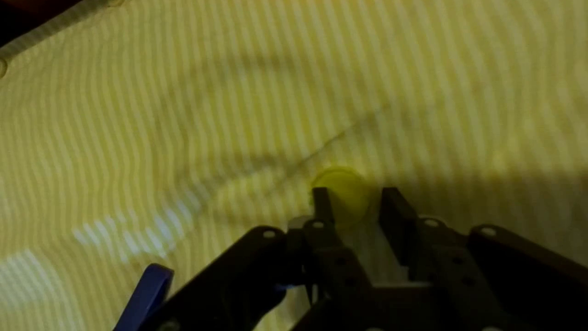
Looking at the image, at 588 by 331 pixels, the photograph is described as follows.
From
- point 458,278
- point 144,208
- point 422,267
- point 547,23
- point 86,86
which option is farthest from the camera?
point 86,86

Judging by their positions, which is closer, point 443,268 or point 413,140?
point 443,268

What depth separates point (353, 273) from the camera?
9.3cm

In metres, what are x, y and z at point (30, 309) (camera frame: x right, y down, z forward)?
(-0.176, 0.094, 0.223)

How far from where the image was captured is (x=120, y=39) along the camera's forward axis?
0.22 m

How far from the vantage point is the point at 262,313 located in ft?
0.38

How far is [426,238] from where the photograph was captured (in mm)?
117

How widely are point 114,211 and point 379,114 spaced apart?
0.17 metres

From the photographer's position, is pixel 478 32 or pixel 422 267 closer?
pixel 422 267

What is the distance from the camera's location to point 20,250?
0.732ft

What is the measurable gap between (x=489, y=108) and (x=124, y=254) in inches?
8.41

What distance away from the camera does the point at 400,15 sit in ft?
0.55

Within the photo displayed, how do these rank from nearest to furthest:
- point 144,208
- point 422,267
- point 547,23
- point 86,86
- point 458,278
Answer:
point 458,278
point 422,267
point 547,23
point 144,208
point 86,86

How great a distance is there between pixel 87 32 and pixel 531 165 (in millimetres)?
279

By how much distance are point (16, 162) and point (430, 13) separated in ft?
0.91

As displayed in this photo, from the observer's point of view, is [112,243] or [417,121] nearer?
[417,121]

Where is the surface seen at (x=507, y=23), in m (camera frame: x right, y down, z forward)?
(0.095, -0.065, 0.151)

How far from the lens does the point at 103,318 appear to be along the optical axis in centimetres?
20.8

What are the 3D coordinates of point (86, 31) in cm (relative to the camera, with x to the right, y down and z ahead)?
(-14.7, -9.6, 23.7)

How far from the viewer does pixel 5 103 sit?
0.24 m

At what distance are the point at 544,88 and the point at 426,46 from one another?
0.174 ft

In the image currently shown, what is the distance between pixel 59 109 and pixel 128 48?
6.4 centimetres

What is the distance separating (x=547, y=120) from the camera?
0.14 meters
